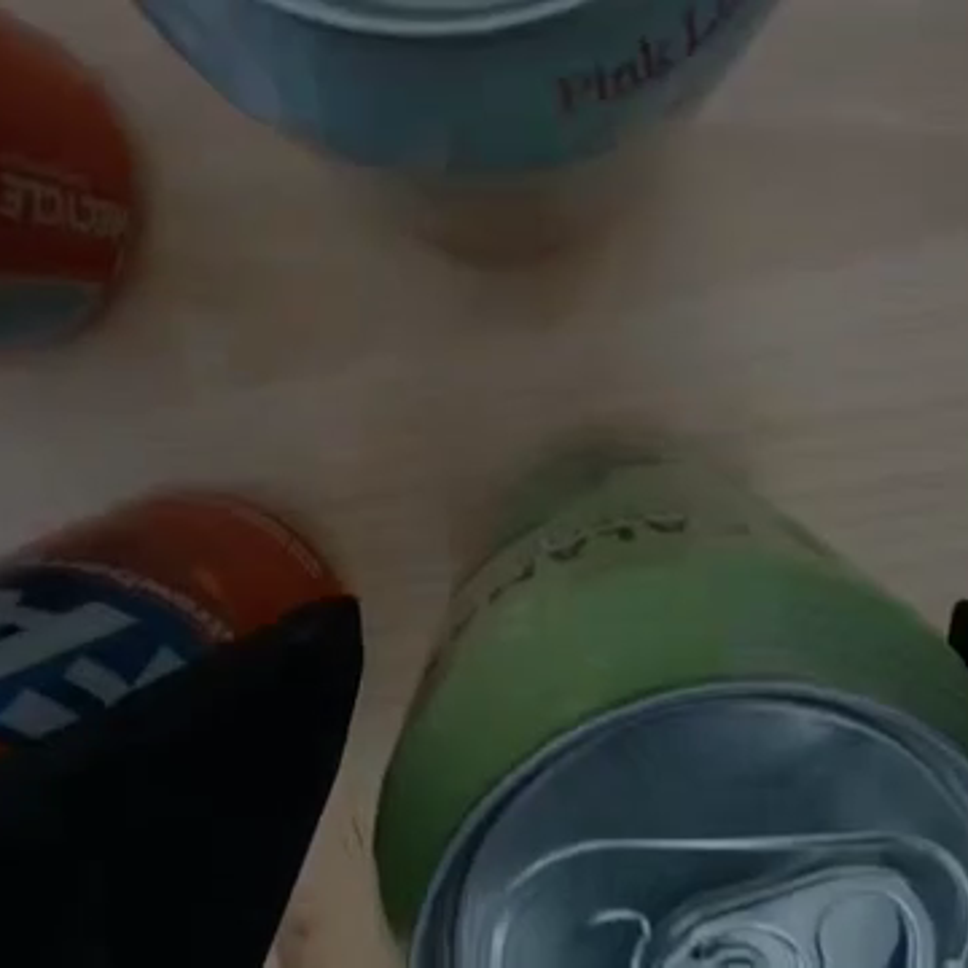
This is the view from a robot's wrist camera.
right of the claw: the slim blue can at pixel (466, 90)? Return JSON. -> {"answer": false}
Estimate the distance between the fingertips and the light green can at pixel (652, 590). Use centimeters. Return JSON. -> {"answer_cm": 3}
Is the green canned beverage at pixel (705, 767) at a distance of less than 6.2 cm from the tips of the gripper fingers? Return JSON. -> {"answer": true}
